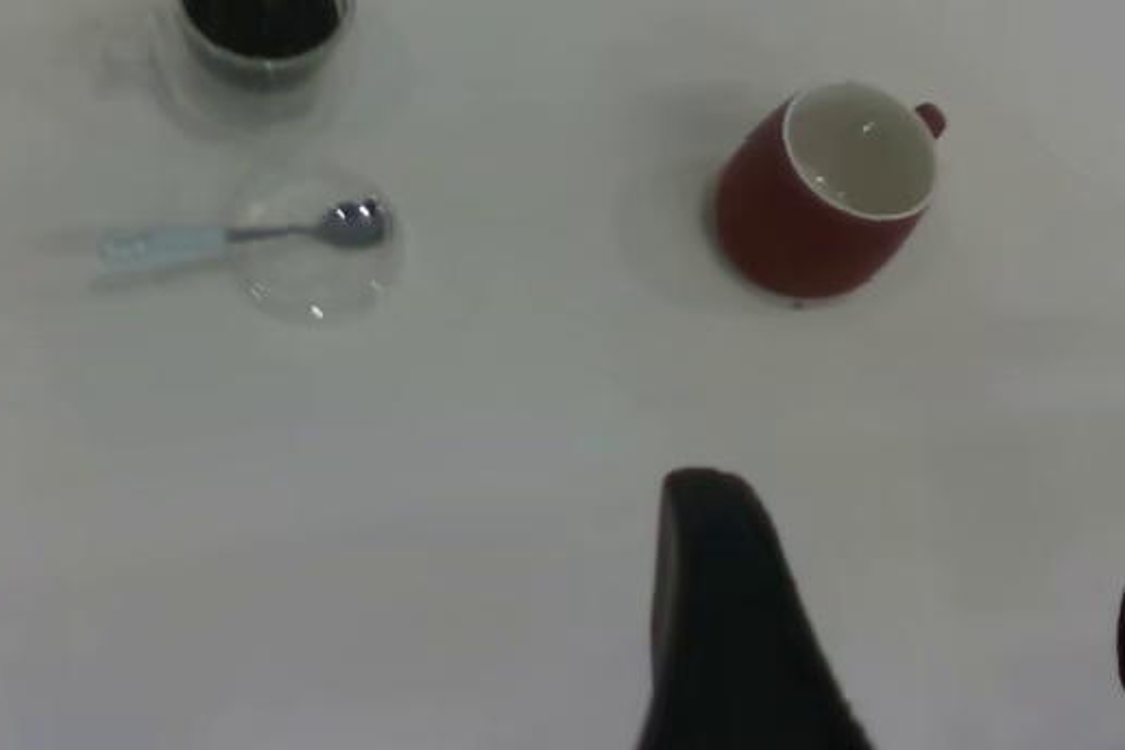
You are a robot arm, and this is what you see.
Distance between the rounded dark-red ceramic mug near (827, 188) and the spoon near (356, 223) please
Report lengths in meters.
0.224m
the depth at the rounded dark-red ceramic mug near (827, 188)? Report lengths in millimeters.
625mm
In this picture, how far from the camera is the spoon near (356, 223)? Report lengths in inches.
25.7in
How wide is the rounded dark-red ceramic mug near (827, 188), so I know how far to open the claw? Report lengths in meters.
0.093m
